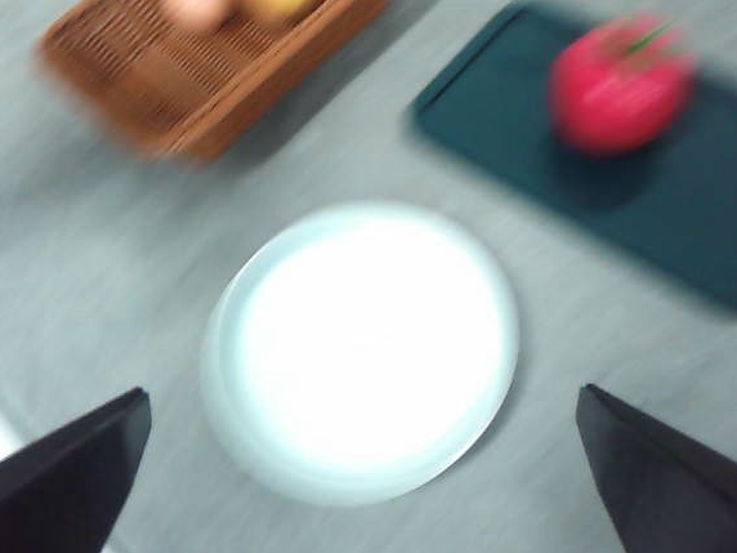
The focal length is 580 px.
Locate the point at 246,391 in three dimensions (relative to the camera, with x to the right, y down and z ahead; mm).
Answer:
(-76, 72, 364)

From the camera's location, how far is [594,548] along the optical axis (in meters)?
0.302

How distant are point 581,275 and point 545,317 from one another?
37 mm

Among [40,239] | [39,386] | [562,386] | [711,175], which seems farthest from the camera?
[40,239]

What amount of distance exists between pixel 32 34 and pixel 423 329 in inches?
19.44

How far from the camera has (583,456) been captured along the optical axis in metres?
0.321

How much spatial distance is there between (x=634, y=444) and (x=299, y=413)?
275 mm

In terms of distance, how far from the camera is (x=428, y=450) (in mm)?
330

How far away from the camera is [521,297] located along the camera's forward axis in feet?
1.197

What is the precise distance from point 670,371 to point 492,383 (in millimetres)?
99

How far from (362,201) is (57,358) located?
9.43 inches

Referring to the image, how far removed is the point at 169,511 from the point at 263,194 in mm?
222

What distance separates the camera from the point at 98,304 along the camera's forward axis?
0.418 meters

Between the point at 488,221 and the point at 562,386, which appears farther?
the point at 488,221

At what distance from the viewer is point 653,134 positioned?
35.8 cm

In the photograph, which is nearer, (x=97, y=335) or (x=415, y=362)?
(x=415, y=362)

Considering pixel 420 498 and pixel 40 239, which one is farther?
pixel 40 239

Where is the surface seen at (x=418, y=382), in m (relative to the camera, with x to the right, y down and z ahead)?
(0.030, 0.064, 0.351)

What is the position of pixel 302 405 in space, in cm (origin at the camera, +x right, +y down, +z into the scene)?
(-4.1, 7.9, 35.7)

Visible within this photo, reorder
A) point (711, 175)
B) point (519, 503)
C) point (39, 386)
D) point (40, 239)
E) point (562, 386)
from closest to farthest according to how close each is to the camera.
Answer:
point (519, 503), point (562, 386), point (711, 175), point (39, 386), point (40, 239)

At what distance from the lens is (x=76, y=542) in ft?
0.323

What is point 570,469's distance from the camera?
31.9cm

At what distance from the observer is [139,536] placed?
34.5 cm
